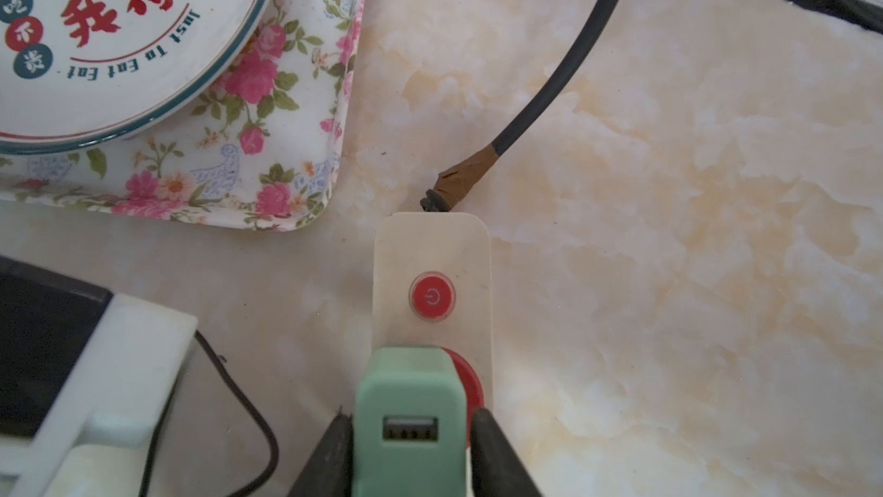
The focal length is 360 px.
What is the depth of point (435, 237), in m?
0.144
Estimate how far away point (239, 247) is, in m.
0.173
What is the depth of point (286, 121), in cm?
18.0
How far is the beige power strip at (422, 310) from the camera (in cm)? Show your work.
Physical span ~ 4.7 cm
Opposite edges: (372, 311), (491, 309)
Span in the image = sqrt((491 - 372)**2 + (311 - 309)**2) = 119 px
Distance = focal length * physical span / span in the image = 360 * 4.7 / 119 = 14.2 cm
